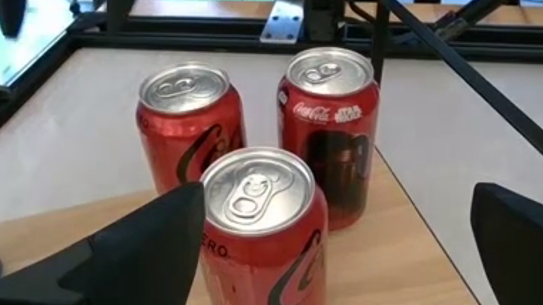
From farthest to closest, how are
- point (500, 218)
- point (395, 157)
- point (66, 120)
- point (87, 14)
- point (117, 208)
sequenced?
point (87, 14) > point (66, 120) > point (395, 157) > point (117, 208) > point (500, 218)

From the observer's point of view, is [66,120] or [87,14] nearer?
[66,120]

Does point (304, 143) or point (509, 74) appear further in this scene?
point (509, 74)

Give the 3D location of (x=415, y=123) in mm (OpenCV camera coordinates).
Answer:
(158, -32, 503)

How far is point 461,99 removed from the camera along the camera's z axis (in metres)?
0.531

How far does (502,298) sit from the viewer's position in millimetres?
92

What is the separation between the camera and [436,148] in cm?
47.1

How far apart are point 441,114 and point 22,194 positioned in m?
0.443

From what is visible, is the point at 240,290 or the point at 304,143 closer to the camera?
the point at 240,290

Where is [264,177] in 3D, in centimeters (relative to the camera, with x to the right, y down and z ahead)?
(-0.3, 1.1, 21.3)

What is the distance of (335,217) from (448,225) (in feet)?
0.423

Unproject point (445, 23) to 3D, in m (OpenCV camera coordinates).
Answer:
(0.221, -0.164, 0.573)

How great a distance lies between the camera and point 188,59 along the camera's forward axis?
0.631 meters

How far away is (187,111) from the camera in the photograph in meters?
0.265

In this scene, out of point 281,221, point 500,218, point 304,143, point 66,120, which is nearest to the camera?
point 500,218

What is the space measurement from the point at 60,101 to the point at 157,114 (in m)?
0.361

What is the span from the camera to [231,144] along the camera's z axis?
284 millimetres

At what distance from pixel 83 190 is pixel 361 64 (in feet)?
1.004

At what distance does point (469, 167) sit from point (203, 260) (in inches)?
12.78

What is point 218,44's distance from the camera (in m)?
0.639

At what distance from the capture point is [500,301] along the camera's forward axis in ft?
0.306

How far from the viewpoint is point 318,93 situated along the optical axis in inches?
10.55

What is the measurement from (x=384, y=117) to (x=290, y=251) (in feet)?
1.133
